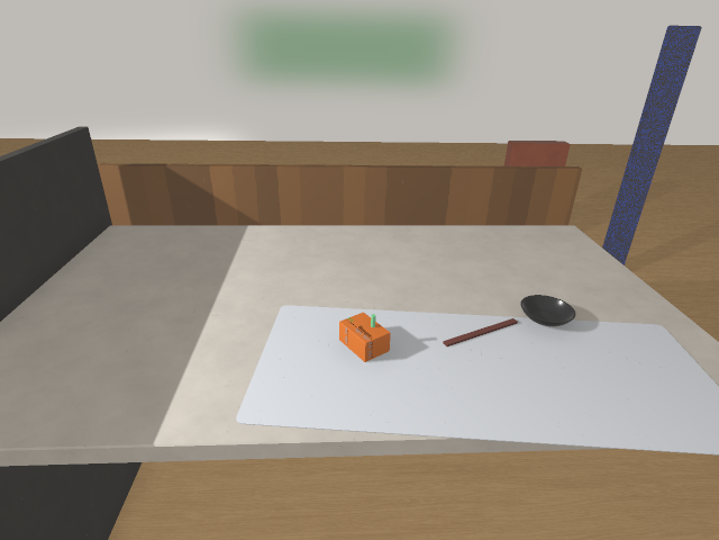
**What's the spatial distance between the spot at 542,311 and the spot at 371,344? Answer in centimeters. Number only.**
33.0

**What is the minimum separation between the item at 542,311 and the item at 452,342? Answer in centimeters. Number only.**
1.8

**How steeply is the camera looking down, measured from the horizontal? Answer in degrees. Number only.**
28

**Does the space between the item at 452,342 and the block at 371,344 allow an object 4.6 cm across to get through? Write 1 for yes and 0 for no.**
1

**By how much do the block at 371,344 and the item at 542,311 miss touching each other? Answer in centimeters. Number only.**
24.3

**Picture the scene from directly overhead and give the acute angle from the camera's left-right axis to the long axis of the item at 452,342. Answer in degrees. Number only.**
28

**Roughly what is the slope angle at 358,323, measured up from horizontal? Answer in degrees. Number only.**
4

